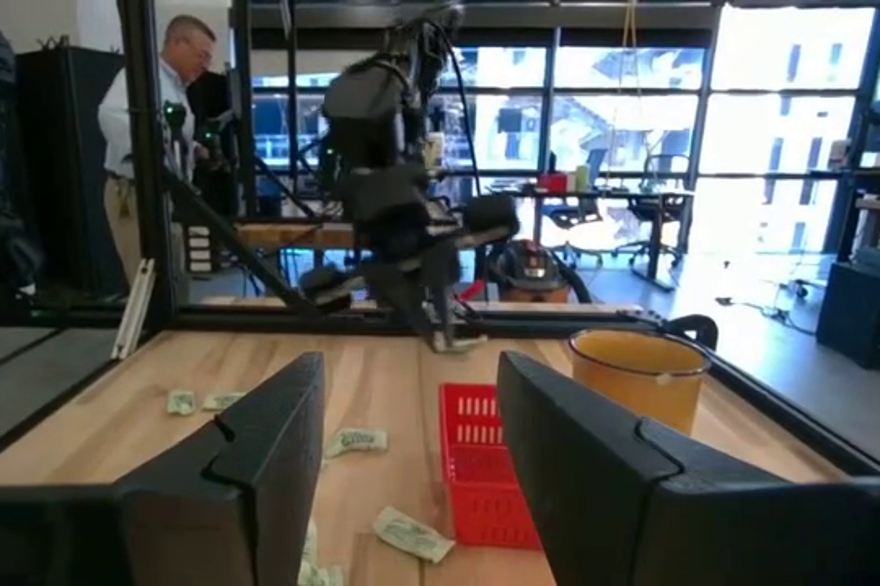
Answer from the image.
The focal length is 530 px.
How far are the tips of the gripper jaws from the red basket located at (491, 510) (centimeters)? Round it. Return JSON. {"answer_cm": 27}
